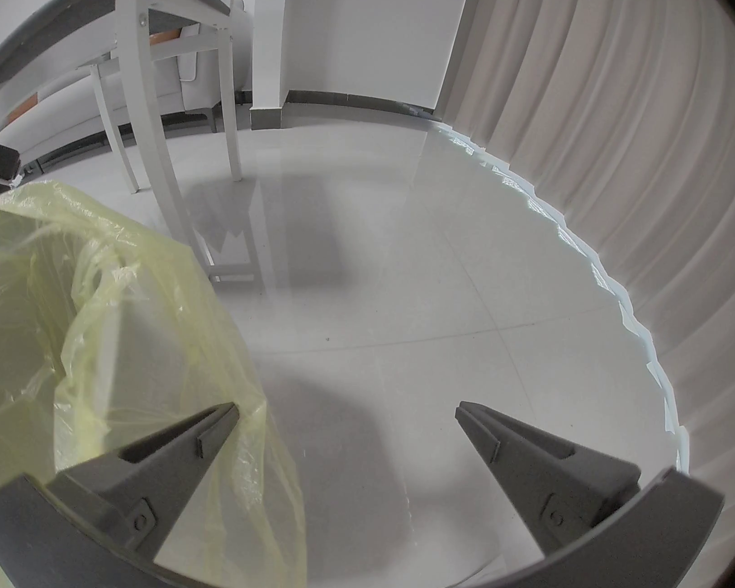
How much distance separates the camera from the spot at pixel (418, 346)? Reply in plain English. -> The range from the camera to the spot at pixel (418, 346) is 353 millimeters.
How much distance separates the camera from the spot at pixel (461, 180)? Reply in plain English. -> The range from the camera to the spot at pixel (461, 180) is 841 millimeters.
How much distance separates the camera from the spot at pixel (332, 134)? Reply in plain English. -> The range from the camera to the spot at pixel (332, 134) is 917 millimeters.
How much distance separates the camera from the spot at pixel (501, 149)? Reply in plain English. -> The range from the camera to the spot at pixel (501, 149) is 1060 millimeters.
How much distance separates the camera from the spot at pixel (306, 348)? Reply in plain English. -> The range from the camera to the spot at pixel (306, 348) is 315 millimeters.
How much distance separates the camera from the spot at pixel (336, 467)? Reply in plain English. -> The range from the camera to the spot at pixel (336, 467) is 231 millimeters.
